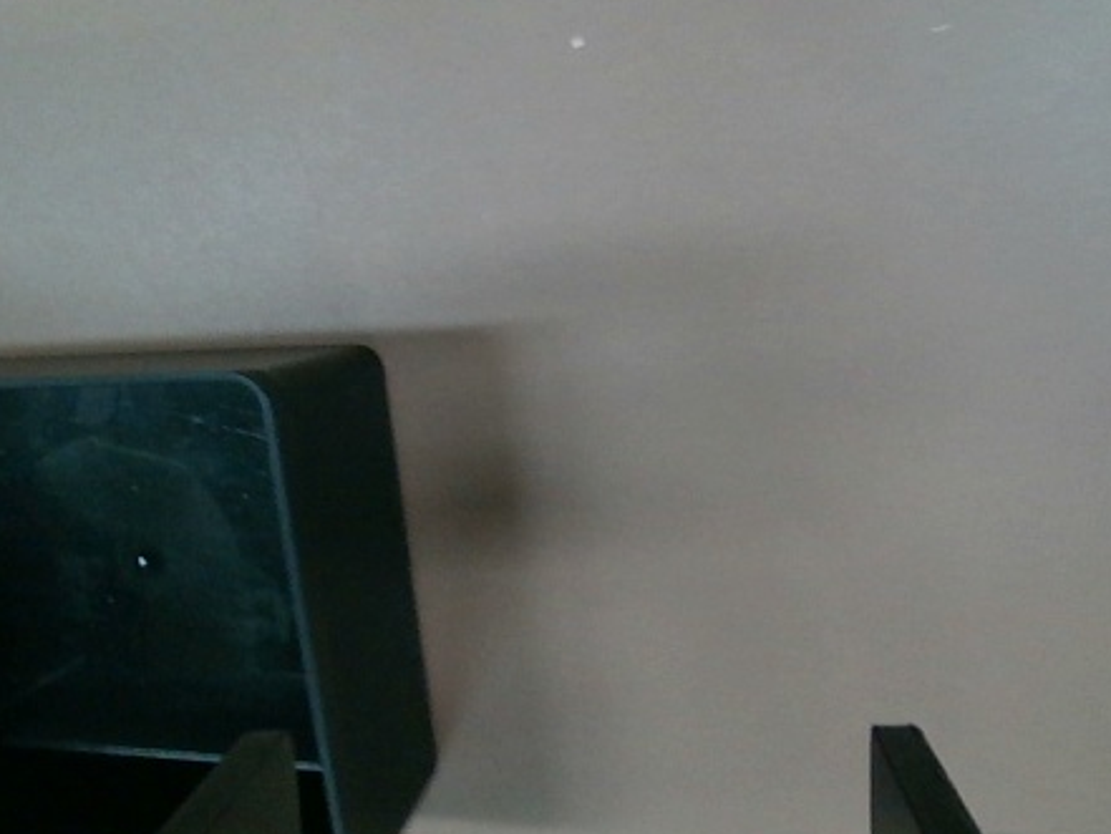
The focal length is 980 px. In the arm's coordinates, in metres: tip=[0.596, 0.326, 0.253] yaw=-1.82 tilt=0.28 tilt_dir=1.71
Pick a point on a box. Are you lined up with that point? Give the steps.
Box: pixel (353, 616)
Going straight down, the gripper lands at: (774, 399)
Error right in the image ≈ -0.158 m
Error up in the image ≈ -0.078 m
Image right, in the arm's axes = (cos(yaw), sin(yaw)) = (cos(-1.82), sin(-1.82)) = (-0.247, -0.969)
Image up, in the arm's axes = (-sin(yaw), cos(yaw)) = (0.969, -0.247)
Move = error right × image right + error up × image up = -0.158 × (-0.247, -0.969) + (-0.078) × (0.969, -0.247) = (-0.037, 0.172) m
New position = tip + move = (0.596, 0.326) + (-0.037, 0.172) = (0.559, 0.498) m
Distance to move = √((-0.037)² + 0.172²) = 0.176 m
Lined up (within 0.02 m)? 0.176 ≥ 0.02, so no
